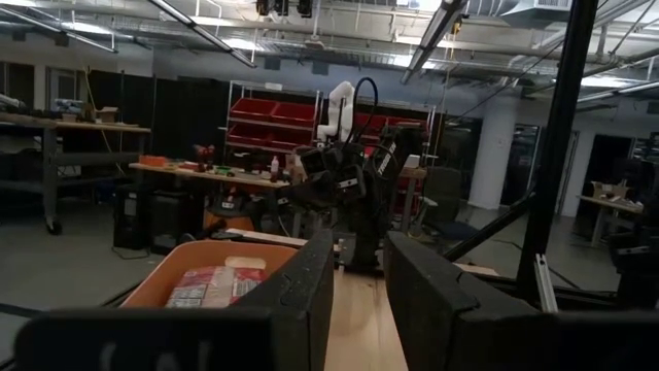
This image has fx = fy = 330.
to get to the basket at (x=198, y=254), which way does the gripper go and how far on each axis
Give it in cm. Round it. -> 21 centimetres to the left, 20 centimetres down and 32 centimetres forward
